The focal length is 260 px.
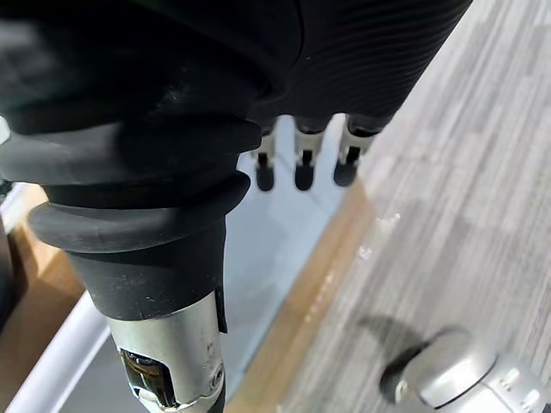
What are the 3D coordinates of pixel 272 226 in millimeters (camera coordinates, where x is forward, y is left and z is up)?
(324, -6, -11)

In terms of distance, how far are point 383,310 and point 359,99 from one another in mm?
546

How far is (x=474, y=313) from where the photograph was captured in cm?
45.8

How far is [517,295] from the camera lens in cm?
43.9

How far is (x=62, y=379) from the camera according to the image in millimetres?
169

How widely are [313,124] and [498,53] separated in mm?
863

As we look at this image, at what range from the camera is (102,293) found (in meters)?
0.064

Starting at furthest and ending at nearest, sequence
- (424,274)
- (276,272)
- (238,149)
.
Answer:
(424,274), (276,272), (238,149)

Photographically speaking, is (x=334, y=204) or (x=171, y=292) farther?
(x=334, y=204)

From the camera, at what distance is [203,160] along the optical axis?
0.174 feet

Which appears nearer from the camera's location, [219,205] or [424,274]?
[219,205]

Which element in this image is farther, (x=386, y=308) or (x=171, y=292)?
(x=386, y=308)

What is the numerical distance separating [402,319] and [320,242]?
0.236 metres

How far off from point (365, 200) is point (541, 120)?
40.4cm

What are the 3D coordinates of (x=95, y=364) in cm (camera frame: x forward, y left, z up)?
(17.9, 11.8, -10.1)

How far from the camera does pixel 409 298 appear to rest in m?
0.516

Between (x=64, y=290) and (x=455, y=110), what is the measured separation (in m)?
0.815

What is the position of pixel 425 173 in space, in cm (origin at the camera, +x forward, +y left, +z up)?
(60.2, -36.6, 10.4)

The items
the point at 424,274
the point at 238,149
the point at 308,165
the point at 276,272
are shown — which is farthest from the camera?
the point at 424,274

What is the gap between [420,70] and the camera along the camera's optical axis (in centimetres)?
7.3

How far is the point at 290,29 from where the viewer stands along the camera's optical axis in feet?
0.163

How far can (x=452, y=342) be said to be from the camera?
0.246 m

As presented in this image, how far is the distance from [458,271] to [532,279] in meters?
0.107
